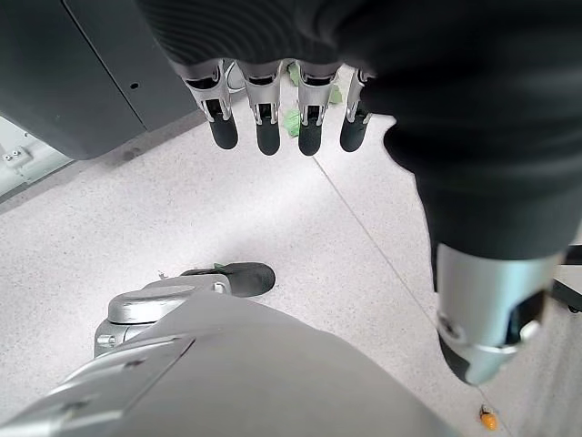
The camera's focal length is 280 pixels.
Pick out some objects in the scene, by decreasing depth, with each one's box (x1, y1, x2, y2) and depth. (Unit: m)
- small orange object: [479, 405, 497, 431], 0.609 m
- dark gray cabinet: [0, 0, 196, 159], 0.343 m

